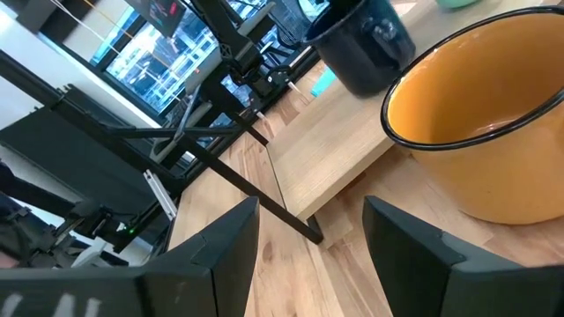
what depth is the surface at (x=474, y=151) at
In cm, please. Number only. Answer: 14.3
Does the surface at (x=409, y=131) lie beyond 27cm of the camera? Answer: no
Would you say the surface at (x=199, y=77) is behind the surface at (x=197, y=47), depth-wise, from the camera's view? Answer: no
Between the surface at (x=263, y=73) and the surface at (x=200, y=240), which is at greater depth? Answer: surface at (x=263, y=73)
